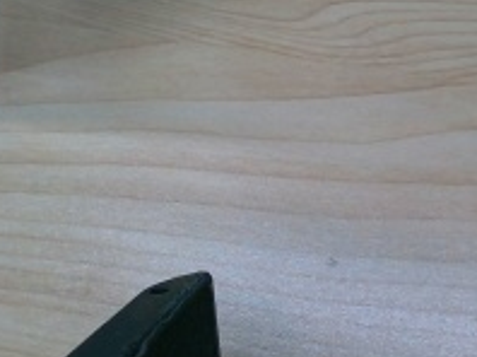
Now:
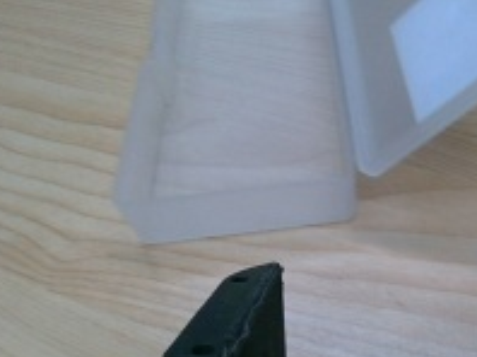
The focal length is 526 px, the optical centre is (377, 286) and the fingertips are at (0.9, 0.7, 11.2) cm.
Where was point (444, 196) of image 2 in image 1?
[109, 57]
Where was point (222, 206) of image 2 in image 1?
out of view
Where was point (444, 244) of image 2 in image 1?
[99, 112]
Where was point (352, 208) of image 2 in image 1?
out of view
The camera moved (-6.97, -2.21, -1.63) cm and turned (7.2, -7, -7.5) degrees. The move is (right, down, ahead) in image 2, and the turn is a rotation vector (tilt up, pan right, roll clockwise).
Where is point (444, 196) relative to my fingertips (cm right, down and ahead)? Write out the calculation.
Match in image 1: (109, 57)
Lens distortion: small
Corrected for the turn = (109, 57) rotated by (-7.2, 7, 7.5) degrees = (220, 115)
Parallax in x = 220 - 444 = -224 px
Pixels from centre = 220 - 377 = -157 px
Depth = (focal length · move right - pixels from centre · move ahead) / parallax = (526 · (-6.97) - (-157) · (-1.63)) / (-224) = (-3666.22 - 255.91) / (-224) = -3922.13 / (-224) = 17.5 cm
Right of the camera = (x - centre x) · depth / focal length = (444 - 377) · 17.5 / 526 = 2.2 cm
Down from the camera = (y - centre y) · depth / focal length = (196 - 286) · 17.5 / 526 = -3.0 cm
From the fingertips = (right, down, depth) - fingertips = (2.2, -3.0, 17.5) - (0.9, 0.7, 11.2) = (1.3, -3.7, 6.3) cm
Between the fingers? no
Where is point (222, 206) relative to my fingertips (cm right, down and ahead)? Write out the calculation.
Match in image 1: out of view, so can't triangulate
Depth ≈ 15.8 cm
Right of the camera = (x - centre x) · depth / focal length = (222 - 377) · 15.8 / 526 = -4.7 cm
Down from the camera = (y - centre y) · depth / focal length = (206 - 286) · 15.8 / 526 = -2.4 cm
From the fingertips = (right, down, depth) - fingertips = (-4.7, -2.4, 15.8) - (0.9, 0.7, 11.2) = (-5.6, -3.1, 4.6) cm
Between the fingers? no
